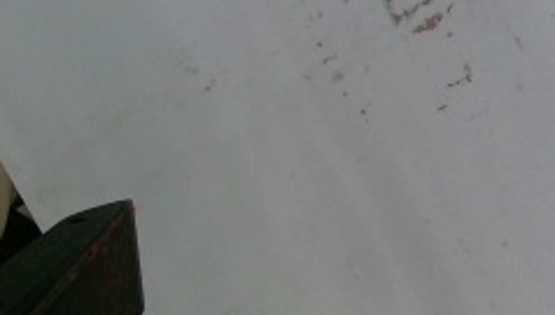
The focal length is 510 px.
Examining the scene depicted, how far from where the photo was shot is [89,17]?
0.31 meters

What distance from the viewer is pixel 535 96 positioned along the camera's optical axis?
0.906ft

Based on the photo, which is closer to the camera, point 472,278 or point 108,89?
point 472,278

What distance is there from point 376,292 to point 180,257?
118mm

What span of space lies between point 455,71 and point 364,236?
0.350 feet

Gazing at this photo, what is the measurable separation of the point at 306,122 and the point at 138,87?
0.10 m

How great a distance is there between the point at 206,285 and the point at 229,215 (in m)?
0.04

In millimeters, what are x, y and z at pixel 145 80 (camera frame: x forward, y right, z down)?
(305, -76, -44)

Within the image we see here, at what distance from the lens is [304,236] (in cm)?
29.4

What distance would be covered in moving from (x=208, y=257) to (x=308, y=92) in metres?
0.11

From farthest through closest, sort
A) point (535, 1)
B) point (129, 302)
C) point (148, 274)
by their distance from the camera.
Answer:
point (148, 274) → point (535, 1) → point (129, 302)

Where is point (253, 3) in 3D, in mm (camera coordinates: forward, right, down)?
(296, -13, -87)

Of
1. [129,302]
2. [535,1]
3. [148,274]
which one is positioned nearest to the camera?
[129,302]

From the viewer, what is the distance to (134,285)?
0.305ft

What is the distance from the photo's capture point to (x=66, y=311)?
70mm

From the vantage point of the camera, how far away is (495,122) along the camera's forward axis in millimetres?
279

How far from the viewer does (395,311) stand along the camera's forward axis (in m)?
0.29

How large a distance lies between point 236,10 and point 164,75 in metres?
0.06

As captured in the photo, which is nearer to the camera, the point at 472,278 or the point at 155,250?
the point at 472,278

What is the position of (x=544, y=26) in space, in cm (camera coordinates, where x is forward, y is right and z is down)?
(27.5, 14.8, -7.2)

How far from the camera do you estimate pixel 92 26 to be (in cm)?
30.9

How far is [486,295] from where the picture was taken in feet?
0.92
